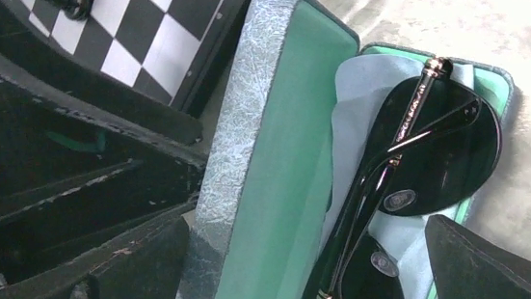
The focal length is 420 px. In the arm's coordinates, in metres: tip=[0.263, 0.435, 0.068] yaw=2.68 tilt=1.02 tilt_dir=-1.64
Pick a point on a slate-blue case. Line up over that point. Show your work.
Slate-blue case: pixel (266, 191)
Going straight down, the gripper lands at: (345, 216)
Error right in the picture ≈ -0.008 m
Error up in the picture ≈ 0.010 m
Picture right, in the arm's axes = (cos(yaw), sin(yaw)) = (cos(2.68), sin(2.68)) = (-0.895, 0.445)
Picture up, in the arm's axes = (-sin(yaw), cos(yaw)) = (-0.445, -0.895)
Move = error right × picture right + error up × picture up = -0.008 × (-0.895, 0.445) + 0.010 × (-0.445, -0.895) = (0.003, -0.013) m
New position = tip + move = (0.263, 0.435) + (0.003, -0.013) = (0.266, 0.422) m
Distance to move = √(0.003² + (-0.013)²) = 0.013 m
Lined up before moving (within 0.02 m)? 0.013 < 0.02, so yes
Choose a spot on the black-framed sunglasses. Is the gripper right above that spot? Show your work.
Black-framed sunglasses: pixel (435, 158)
Going straight down, the gripper lands at: (345, 216)
Error right in the picture ≈ 0.034 m
Error up in the picture ≈ 0.024 m
Picture right, in the arm's axes = (cos(yaw), sin(yaw)) = (cos(2.68), sin(2.68)) = (-0.895, 0.445)
Picture up, in the arm's axes = (-sin(yaw), cos(yaw)) = (-0.445, -0.895)
Move = error right × picture right + error up × picture up = 0.034 × (-0.895, 0.445) + 0.024 × (-0.445, -0.895) = (-0.041, -0.006) m
New position = tip + move = (0.263, 0.435) + (-0.041, -0.006) = (0.222, 0.429) m
Distance to move = √((-0.041)² + (-0.006)²) = 0.041 m
Lined up (within 0.02 m)? 0.041 ≥ 0.02, so no
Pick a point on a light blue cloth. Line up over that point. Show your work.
Light blue cloth: pixel (358, 85)
Going straight down, the gripper lands at: (345, 216)
Error right in the picture ≈ 0.009 m
Error up in the picture ≈ 0.052 m
Picture right, in the arm's axes = (cos(yaw), sin(yaw)) = (cos(2.68), sin(2.68)) = (-0.895, 0.445)
Picture up, in the arm's axes = (-sin(yaw), cos(yaw)) = (-0.445, -0.895)
Move = error right × picture right + error up × picture up = 0.009 × (-0.895, 0.445) + 0.052 × (-0.445, -0.895) = (-0.031, -0.043) m
New position = tip + move = (0.263, 0.435) + (-0.031, -0.043) = (0.232, 0.392) m
Distance to move = √((-0.031)² + (-0.043)²) = 0.053 m
Lined up before moving (within 0.02 m)? 0.053 ≥ 0.02, so no
